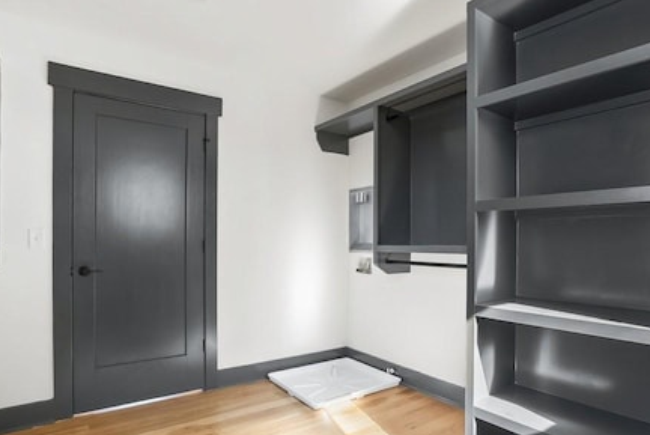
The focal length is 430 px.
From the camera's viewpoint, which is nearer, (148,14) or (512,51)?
(512,51)

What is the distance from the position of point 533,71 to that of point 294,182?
7.16 ft

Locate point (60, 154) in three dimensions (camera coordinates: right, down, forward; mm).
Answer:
(-1643, -389, 2906)

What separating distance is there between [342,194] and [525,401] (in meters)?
2.53

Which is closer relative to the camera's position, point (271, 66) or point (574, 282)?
point (574, 282)

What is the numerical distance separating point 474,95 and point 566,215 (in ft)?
2.27

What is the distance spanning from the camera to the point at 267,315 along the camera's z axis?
3559 millimetres

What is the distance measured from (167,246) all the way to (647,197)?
115 inches

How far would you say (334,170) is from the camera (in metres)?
3.94

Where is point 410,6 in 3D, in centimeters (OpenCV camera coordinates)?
(49, -117, 241)

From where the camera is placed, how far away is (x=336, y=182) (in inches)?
155

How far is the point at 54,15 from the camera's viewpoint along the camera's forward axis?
9.12 ft

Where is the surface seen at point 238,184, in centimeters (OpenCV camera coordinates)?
(-66, -25, 348)

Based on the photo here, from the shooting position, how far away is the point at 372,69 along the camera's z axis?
3319mm

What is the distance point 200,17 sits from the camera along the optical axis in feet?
8.80

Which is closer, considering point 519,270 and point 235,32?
point 519,270

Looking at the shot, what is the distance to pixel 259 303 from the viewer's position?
139 inches

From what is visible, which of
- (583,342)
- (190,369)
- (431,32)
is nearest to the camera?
(583,342)

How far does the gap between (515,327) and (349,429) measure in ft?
3.89

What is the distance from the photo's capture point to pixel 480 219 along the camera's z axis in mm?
1823

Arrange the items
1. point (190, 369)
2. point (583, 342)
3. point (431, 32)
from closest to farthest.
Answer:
1. point (583, 342)
2. point (431, 32)
3. point (190, 369)

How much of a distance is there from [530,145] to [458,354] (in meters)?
1.52

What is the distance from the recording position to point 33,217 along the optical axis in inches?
111
